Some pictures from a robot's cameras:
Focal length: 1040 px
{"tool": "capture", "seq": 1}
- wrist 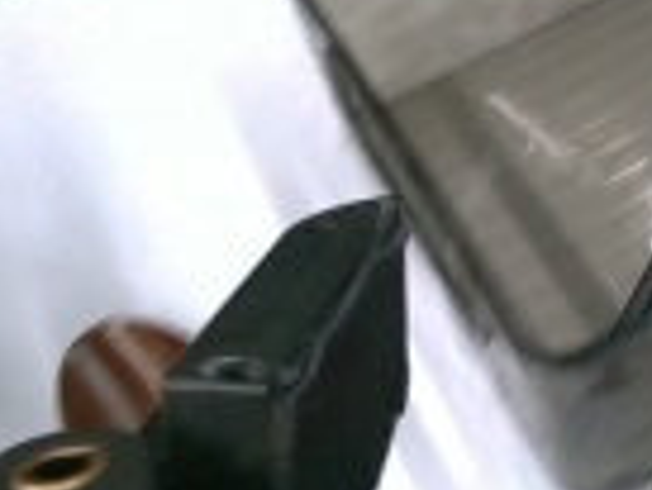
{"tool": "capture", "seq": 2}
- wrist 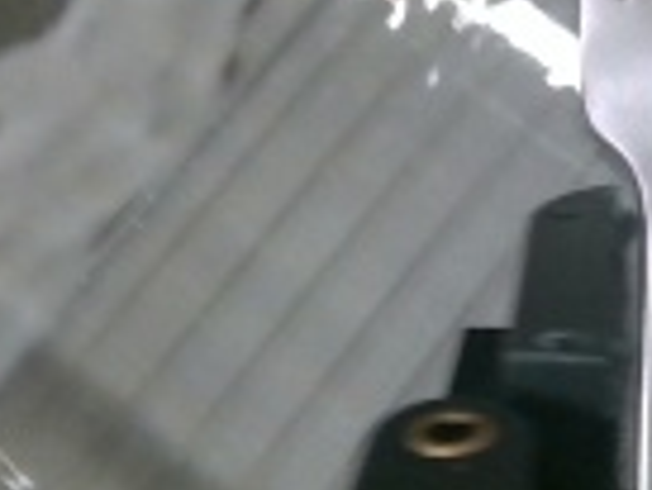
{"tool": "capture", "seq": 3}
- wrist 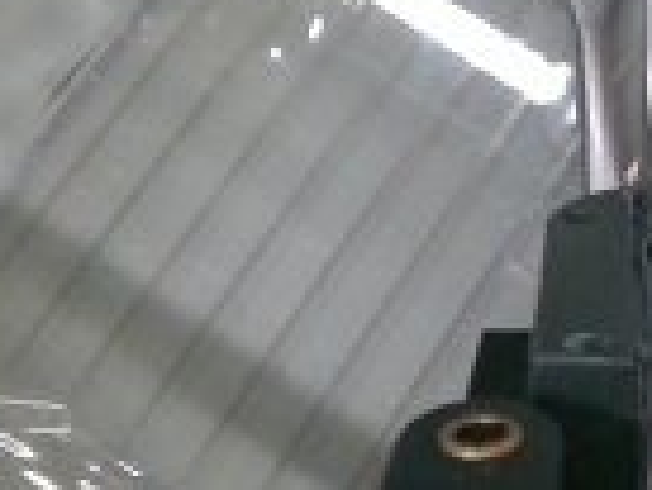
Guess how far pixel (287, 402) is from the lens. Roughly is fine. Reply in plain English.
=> It's about 16 cm away.
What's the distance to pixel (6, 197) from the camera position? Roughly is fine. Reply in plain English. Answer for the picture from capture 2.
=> I'd estimate 14 cm.
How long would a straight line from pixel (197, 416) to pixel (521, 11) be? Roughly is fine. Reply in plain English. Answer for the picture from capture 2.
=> Approximately 8 cm.
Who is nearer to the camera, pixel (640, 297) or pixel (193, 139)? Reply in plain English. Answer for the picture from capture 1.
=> That would be pixel (640, 297).
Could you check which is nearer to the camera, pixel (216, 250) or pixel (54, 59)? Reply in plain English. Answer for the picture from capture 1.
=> I'd say pixel (216, 250).
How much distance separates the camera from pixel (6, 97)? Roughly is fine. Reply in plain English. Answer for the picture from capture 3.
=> The camera is 16 cm from pixel (6, 97).
